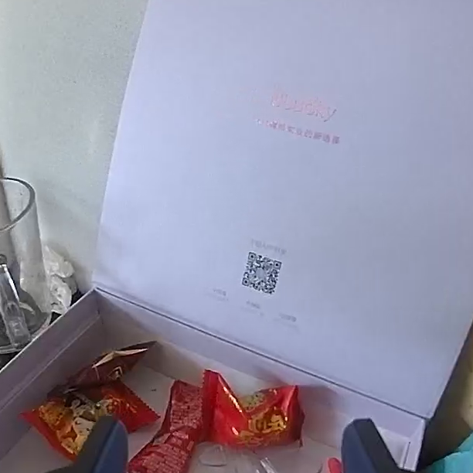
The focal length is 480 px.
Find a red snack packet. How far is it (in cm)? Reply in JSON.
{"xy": [259, 420], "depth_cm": 25.1}
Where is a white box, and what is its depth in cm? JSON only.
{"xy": [336, 75], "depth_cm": 21.5}
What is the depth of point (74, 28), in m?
0.27
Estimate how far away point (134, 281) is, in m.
0.29
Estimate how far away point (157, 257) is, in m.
0.28
